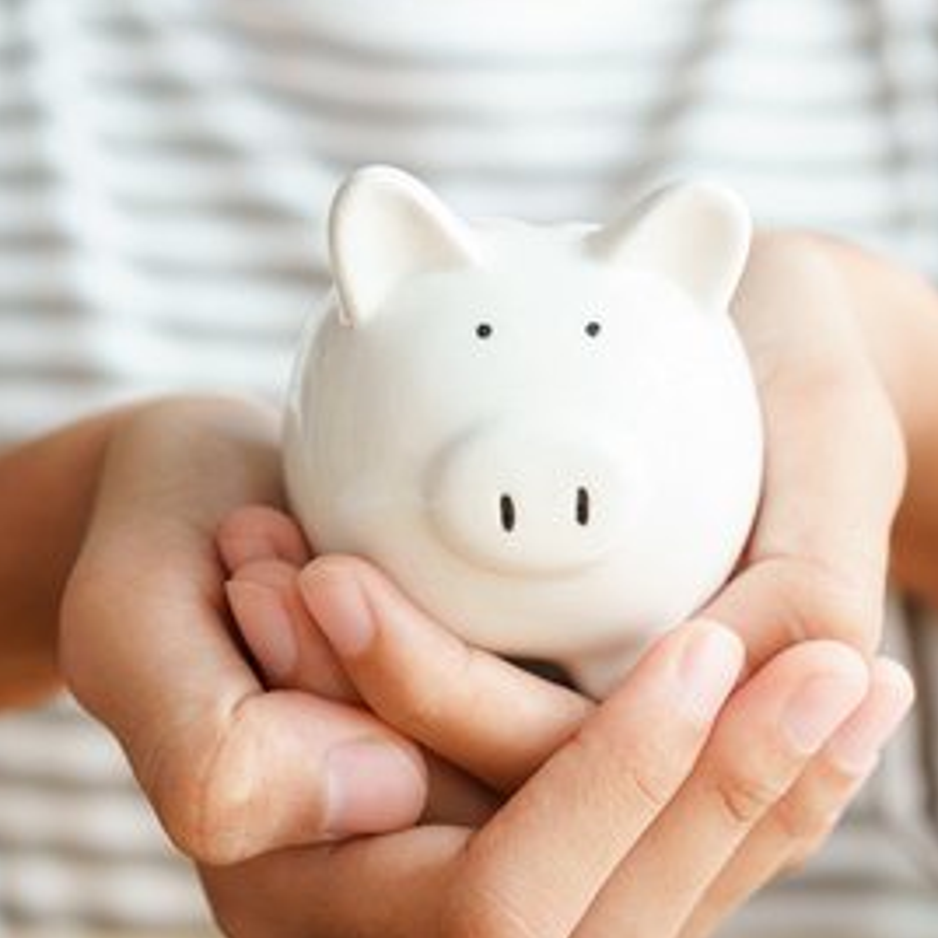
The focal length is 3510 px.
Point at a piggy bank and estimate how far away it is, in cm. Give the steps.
Position in the image: (530, 414)
Endpoints: (334, 239), (719, 582)
Span in pixels = √((719 - 334)² + (582 - 239)²) = 516 px
Actual span ≈ 6.8 cm
Depth = focal length × actual span / span in pixels = 3510 × 6.8 / 516 = 46.3 cm
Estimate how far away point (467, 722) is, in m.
0.457
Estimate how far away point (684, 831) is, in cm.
46.4
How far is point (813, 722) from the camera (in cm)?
45.0
